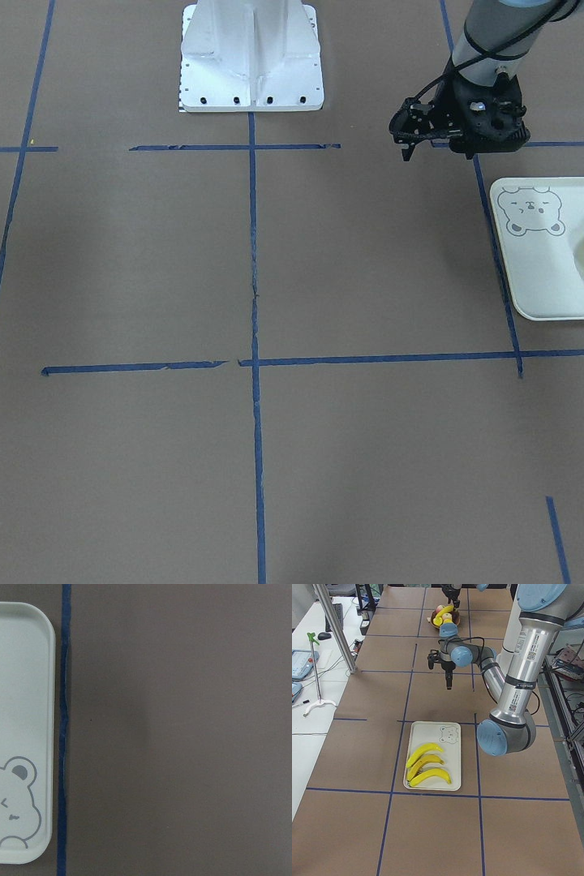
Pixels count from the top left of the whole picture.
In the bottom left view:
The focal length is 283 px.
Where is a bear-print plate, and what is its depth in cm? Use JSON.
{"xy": [21, 706], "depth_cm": 29.7}
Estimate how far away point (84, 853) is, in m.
0.311
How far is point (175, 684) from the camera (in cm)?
30.4
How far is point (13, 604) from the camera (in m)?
0.283
